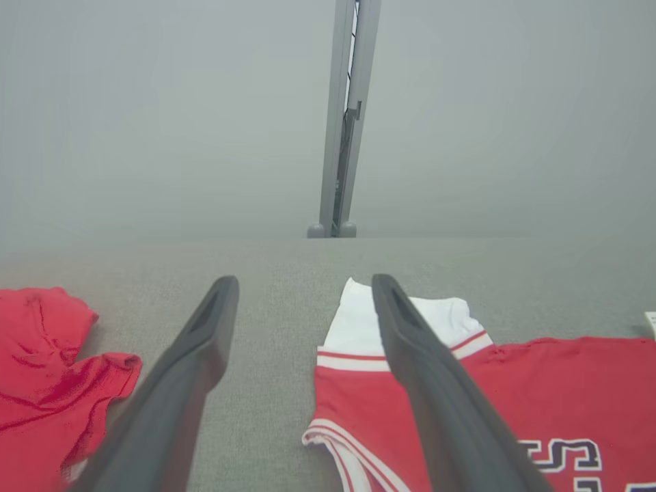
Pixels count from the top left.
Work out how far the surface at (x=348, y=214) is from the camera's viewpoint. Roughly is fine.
76cm
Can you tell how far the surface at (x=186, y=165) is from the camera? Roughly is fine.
64cm
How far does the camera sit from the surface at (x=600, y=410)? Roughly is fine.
26cm
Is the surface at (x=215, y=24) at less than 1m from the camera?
yep
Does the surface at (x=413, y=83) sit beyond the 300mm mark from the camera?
yep
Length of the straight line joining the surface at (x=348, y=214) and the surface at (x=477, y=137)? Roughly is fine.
30cm
